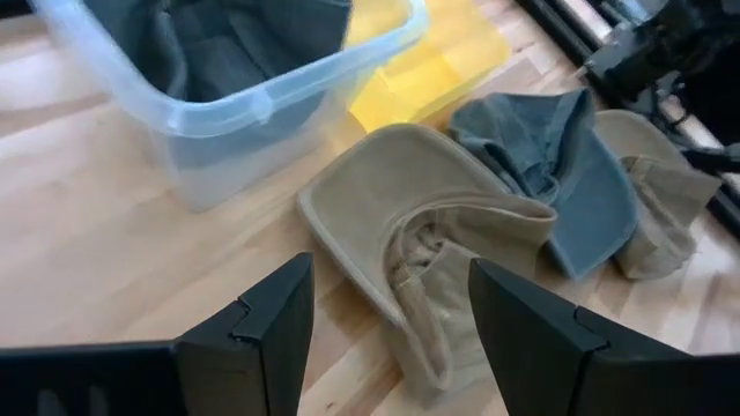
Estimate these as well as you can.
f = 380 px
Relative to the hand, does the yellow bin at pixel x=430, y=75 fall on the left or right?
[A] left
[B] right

[B]

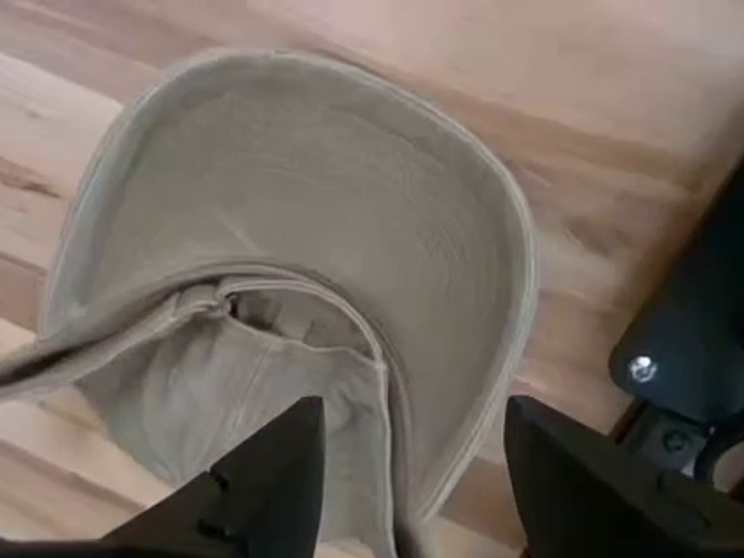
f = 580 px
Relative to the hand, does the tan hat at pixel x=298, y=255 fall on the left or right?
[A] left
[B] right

[A]

